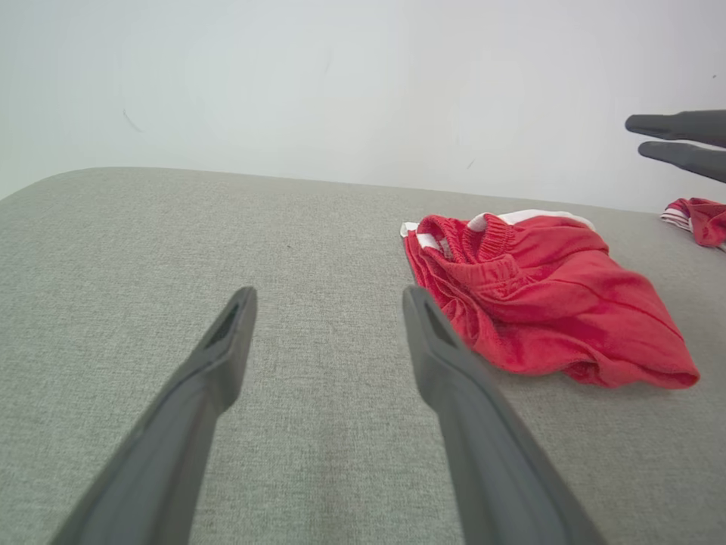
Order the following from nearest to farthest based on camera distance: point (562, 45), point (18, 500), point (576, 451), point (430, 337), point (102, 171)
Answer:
point (430, 337)
point (18, 500)
point (576, 451)
point (102, 171)
point (562, 45)

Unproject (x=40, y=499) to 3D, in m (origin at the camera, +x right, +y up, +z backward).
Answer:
(-0.132, -0.094, -0.128)

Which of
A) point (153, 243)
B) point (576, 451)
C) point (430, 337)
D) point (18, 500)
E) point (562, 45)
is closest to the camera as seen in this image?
point (430, 337)

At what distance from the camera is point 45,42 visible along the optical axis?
46.3 cm

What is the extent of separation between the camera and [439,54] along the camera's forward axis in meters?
0.56

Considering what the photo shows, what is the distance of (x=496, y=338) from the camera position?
0.21m

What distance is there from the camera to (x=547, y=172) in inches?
26.56

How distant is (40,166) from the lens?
536mm

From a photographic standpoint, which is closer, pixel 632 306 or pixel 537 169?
pixel 632 306

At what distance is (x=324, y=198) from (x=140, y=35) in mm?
385

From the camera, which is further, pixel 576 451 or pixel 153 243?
pixel 153 243

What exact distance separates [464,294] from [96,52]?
0.60m

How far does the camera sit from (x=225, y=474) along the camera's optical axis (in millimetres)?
152

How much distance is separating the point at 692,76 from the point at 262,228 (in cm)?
74.9

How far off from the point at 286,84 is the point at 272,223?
0.33 metres

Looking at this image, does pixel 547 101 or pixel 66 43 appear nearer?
pixel 66 43

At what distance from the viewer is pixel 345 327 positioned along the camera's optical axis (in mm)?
227

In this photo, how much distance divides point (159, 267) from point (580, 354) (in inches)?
10.57

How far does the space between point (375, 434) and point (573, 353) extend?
0.12 meters

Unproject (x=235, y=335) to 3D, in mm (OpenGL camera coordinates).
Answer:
(-31, -15, -85)

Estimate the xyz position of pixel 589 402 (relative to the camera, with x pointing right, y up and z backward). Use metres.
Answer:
(0.130, -0.075, -0.217)

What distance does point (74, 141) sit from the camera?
1.733 ft

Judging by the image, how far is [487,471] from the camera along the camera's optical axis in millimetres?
61
